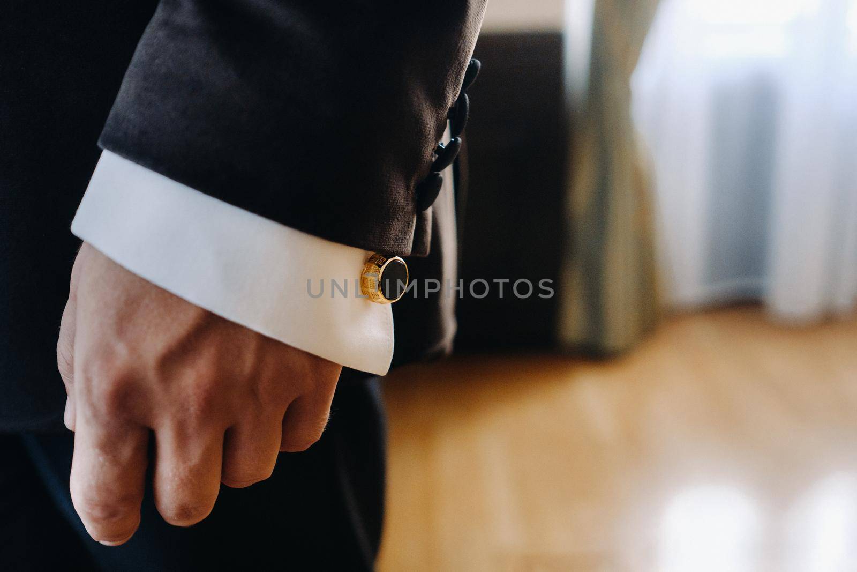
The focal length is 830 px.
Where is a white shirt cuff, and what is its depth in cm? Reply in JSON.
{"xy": [235, 264], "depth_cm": 26.0}
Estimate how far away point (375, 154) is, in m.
0.269
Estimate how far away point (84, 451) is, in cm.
26.9
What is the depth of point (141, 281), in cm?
25.9
